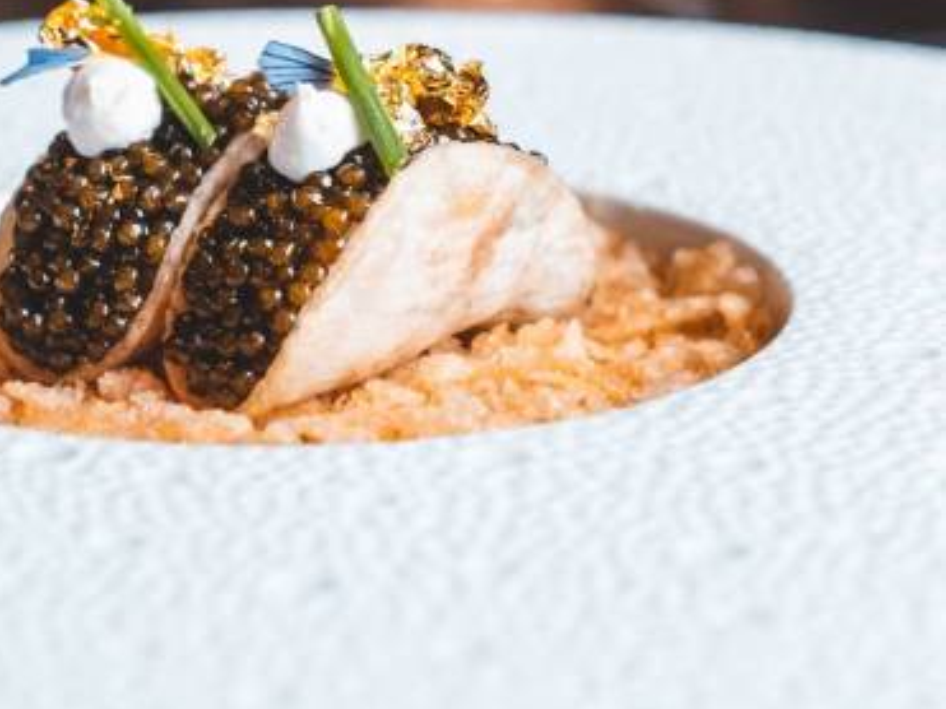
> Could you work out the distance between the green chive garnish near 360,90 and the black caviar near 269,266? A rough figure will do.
1 in
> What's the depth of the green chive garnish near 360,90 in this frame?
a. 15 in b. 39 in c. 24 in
a.
